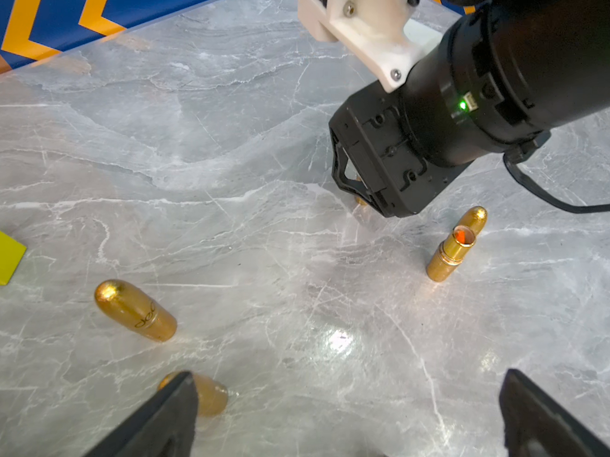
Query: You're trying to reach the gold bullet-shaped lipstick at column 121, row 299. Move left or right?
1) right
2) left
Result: 2
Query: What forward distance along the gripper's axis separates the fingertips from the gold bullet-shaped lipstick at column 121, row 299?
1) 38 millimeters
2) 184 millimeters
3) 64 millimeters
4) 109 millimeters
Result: 3
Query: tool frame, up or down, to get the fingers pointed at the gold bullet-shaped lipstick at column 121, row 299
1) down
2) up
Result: 1
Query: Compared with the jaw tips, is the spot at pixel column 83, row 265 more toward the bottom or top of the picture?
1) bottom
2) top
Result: 2
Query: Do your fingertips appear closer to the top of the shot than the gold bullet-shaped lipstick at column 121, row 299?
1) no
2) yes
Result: 1
